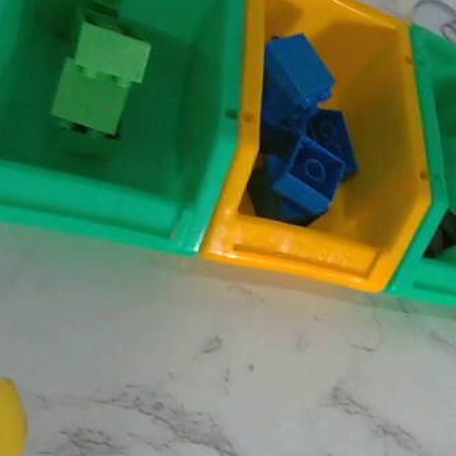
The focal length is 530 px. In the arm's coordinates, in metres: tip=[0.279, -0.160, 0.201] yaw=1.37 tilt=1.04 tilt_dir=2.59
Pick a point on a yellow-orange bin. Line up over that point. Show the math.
Yellow-orange bin: at (355, 247)
Going straight down, the gripper lands at: (86, 453)
Offset right in the image ≈ 0.124 m
Offset up in the image ≈ 0.116 m
Image right, in the arm's axes = (cos(yaw), sin(yaw)) = (cos(1.37), sin(1.37)) = (0.199, 0.980)
Image up, in the arm's axes = (-sin(yaw), cos(yaw)) = (-0.980, 0.199)
Move = offset right × image right + offset up × image up = 0.124 × (0.199, 0.980) + 0.116 × (-0.980, 0.199) = (-0.089, 0.145) m
New position = tip + move = (0.279, -0.160) + (-0.089, 0.145) = (0.190, -0.015) m
Length of the move = √((-0.089)² + 0.145²) = 0.170 m
Lined up to begin with (within 0.02 m)? 0.170 ≥ 0.02, so no
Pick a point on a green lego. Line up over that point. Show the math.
Green lego: at (109, 45)
Going straight down, the gripper lands at: (86, 453)
Offset right in the image ≈ -0.032 m (as if seen from straight overhead; perspective puts the point's pixel right of the landing spot)
Offset up in the image ≈ 0.173 m
Image right, in the arm's axes = (cos(yaw), sin(yaw)) = (cos(1.37), sin(1.37)) = (0.199, 0.980)
Image up, in the arm's axes = (-sin(yaw), cos(yaw)) = (-0.980, 0.199)
Move = offset right × image right + offset up × image up = -0.032 × (0.199, 0.980) + 0.173 × (-0.980, 0.199) = (-0.176, 0.003) m
New position = tip + move = (0.279, -0.160) + (-0.176, 0.003) = (0.103, -0.157) m
Length of the move = √((-0.176)² + 0.003²) = 0.176 m
Lined up to begin with (within 0.02 m)? 0.176 ≥ 0.02, so no
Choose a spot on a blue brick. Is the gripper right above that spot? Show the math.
Blue brick: at (298, 78)
Going straight down, the gripper lands at: (86, 453)
Offset right in the image ≈ 0.075 m
Offset up in the image ≈ 0.205 m
Image right, in the arm's axes = (cos(yaw), sin(yaw)) = (cos(1.37), sin(1.37)) = (0.199, 0.980)
Image up, in the arm's axes = (-sin(yaw), cos(yaw)) = (-0.980, 0.199)
Move = offset right × image right + offset up × image up = 0.075 × (0.199, 0.980) + 0.205 × (-0.980, 0.199) = (-0.186, 0.114) m
New position = tip + move = (0.279, -0.160) + (-0.186, 0.114) = (0.093, -0.046) m
Length of the move = √((-0.186)² + 0.114²) = 0.218 m
Lined up (within 0.02 m)? 0.218 ≥ 0.02, so no
